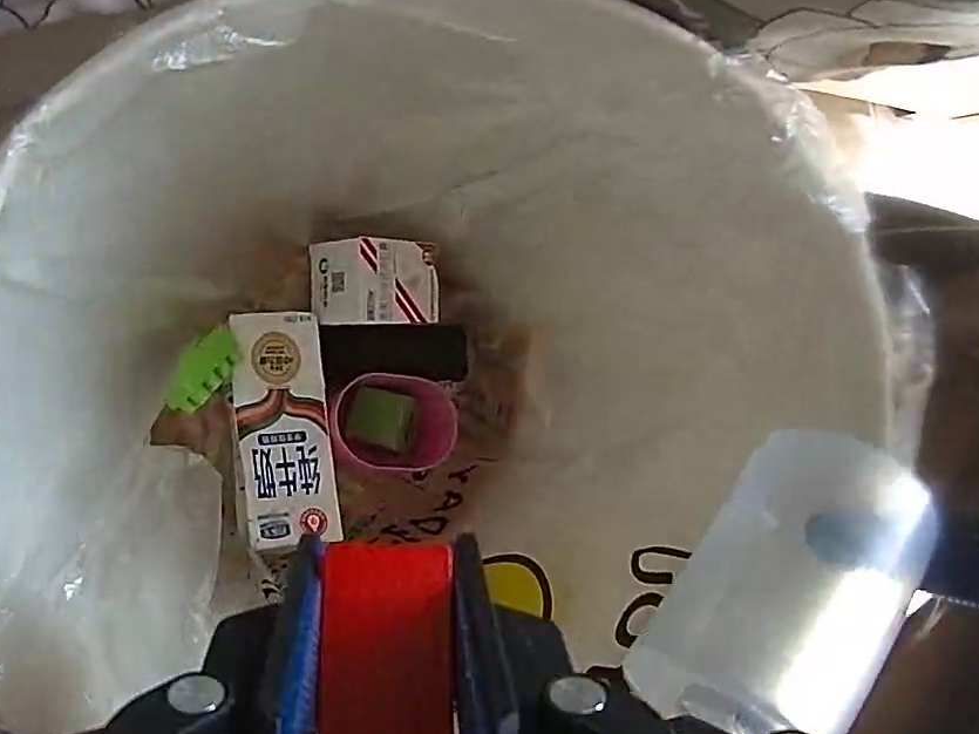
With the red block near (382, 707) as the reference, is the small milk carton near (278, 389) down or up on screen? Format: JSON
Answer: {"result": "up"}
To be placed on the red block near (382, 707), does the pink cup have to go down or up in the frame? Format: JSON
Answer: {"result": "down"}
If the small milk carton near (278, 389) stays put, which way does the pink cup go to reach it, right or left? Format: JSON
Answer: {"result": "left"}
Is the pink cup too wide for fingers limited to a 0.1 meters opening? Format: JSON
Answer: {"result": false}
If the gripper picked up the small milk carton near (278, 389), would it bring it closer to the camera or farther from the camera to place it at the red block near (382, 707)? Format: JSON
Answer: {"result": "closer"}
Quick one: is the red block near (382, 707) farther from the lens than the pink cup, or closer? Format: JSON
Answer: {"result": "closer"}
